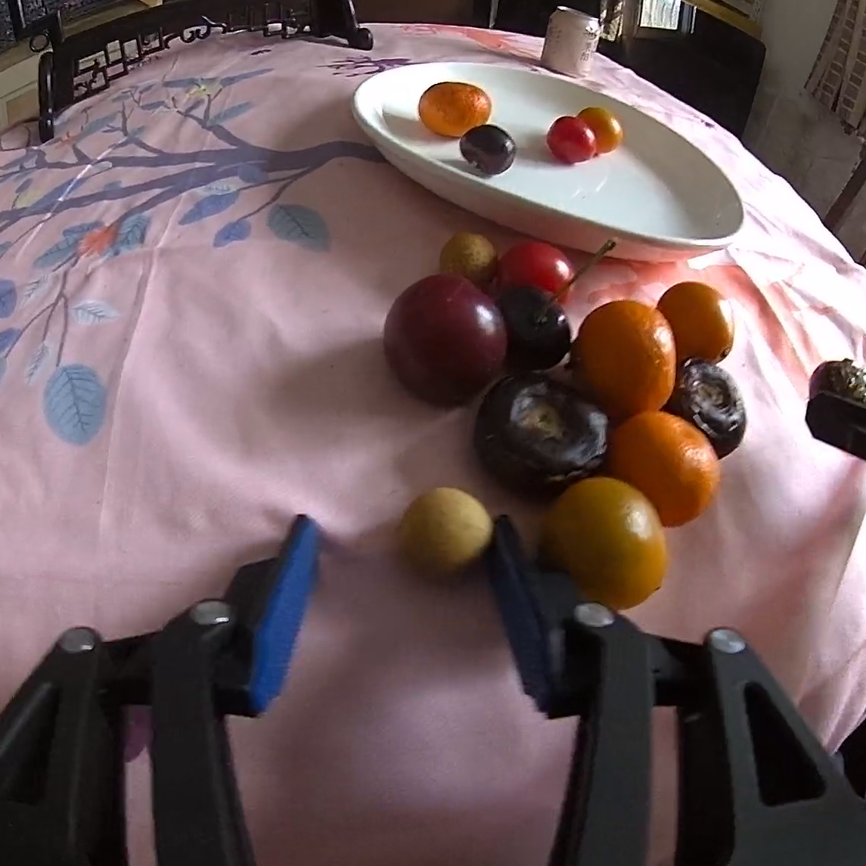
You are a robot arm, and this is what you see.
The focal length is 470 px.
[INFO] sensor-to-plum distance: 14cm.
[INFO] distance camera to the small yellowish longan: 11cm.
